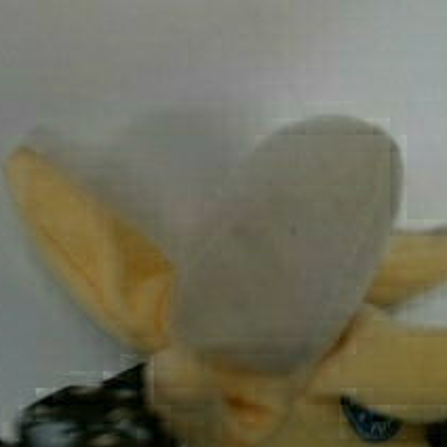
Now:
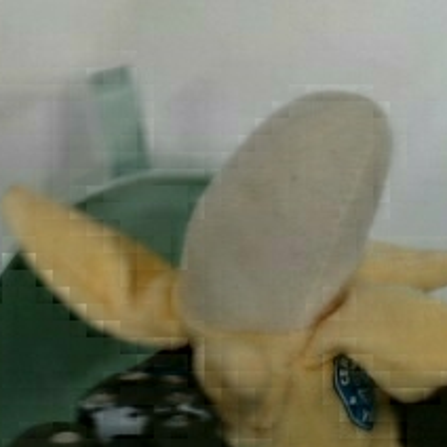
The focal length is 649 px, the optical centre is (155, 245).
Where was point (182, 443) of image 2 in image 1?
on the gripper
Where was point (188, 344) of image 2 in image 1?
moved
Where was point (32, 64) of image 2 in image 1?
out of view
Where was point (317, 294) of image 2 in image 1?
moved
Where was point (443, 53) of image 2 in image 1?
out of view
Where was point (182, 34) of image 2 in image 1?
out of view
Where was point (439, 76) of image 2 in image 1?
out of view
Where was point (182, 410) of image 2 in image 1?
on the gripper
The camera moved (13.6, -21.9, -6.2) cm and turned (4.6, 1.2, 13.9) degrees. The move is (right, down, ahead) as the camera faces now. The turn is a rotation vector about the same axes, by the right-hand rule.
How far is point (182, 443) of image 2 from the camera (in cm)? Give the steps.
In image 1: it moves with the camera, so can't triangulate
Depth by eye ≈ 10.4 cm
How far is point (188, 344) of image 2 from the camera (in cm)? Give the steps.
In image 1: it moved, so can't triangulate
Depth by eye ≈ 15.6 cm
